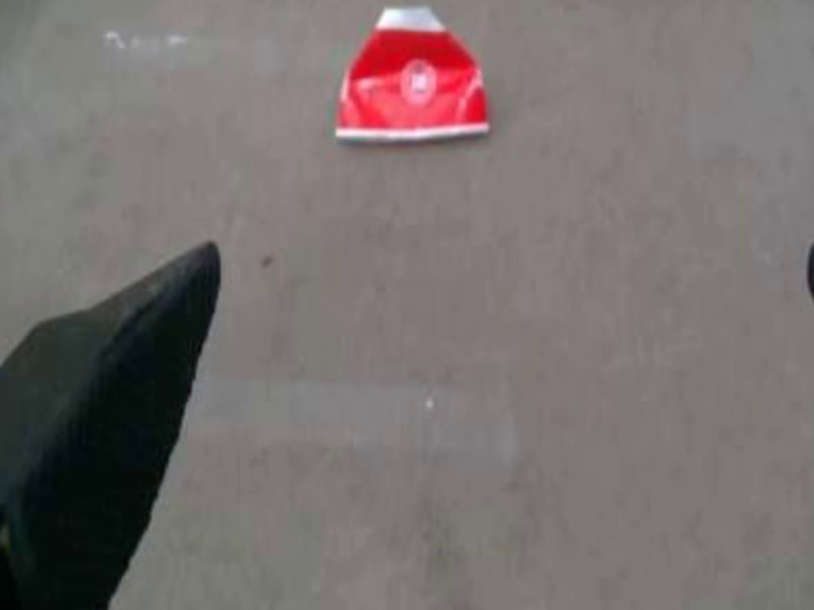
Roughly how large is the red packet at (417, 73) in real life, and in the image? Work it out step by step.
True size ≈ 14.4 cm
Opposite edges: (347, 76), (479, 71)
Size in the image = sqrt((479 - 347)^2 + (76 - 71)^2) = 132 px
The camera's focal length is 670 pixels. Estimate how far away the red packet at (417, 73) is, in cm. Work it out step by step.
Depth = focal length * true size / size in the image = 670 * 14.4 / 132 = 73.1 cm
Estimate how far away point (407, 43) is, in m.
0.744
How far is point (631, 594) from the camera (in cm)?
43.4
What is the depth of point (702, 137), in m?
0.688
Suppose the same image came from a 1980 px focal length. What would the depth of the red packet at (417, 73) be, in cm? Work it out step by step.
Depth = focal length * true size / size in the image = 1980 * 14.4 / 132 = 216.0 cm
